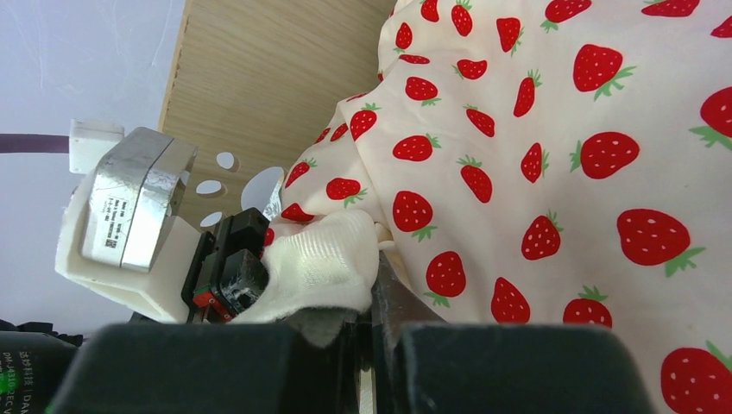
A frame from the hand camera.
Is it the end board near (268, 78) or the blanket near (319, 267) that's closer to the camera?
A. the blanket
B. the end board

A.

From the camera, how far is the spot at (615, 78)?
A. 29.4 cm
B. 13.5 cm

B.

Give me the depth of the spot at (495, 18).
A. 19.6 cm
B. 10.0 cm

A.

Is the spot at (333, 269) at a shallower depth than the spot at (309, 109)?
A. Yes
B. No

A.

What's the camera's distance to the spot at (414, 101)?
A. 19.3 cm
B. 32.1 cm

A.

How far away does the spot at (290, 54) sit from the point where this was shot?
A. 12.6 cm
B. 55.2 cm
C. 26.4 cm
D. 115.7 cm

C.

